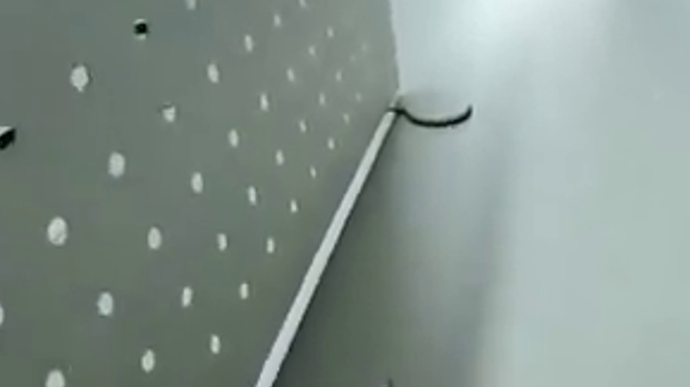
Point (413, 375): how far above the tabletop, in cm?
Its height is 0.0 cm.

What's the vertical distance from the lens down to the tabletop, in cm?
The camera is at 18.5 cm.

